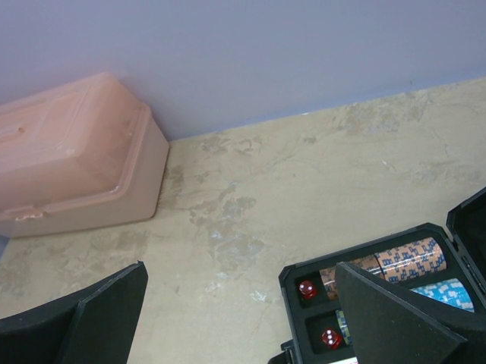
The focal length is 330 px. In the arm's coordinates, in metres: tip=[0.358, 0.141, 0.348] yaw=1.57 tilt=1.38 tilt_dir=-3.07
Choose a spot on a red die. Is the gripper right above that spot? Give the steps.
Red die: at (332, 339)
Going straight down, the gripper lands: below the image
Error right in the image ≈ 0.000 m
Error up in the image ≈ 0.022 m
Image right, in the arm's axes = (cos(yaw), sin(yaw)) = (cos(1.57), sin(1.57)) = (0.001, 1.000)
Image up, in the arm's axes = (-sin(yaw), cos(yaw)) = (-1.000, 0.001)
Move = error right · image right + error up · image up = 0.000 · (0.001, 1.000) + 0.022 · (-1.000, 0.001) = (-0.022, 0.000) m
Target = tip + move = (0.358, 0.141) + (-0.022, 0.000) = (0.336, 0.141) m
Length of the move = √((-0.022)² + 0.000²) = 0.022 m
Lined up (within 0.02 m)? 0.022 ≥ 0.02, so no
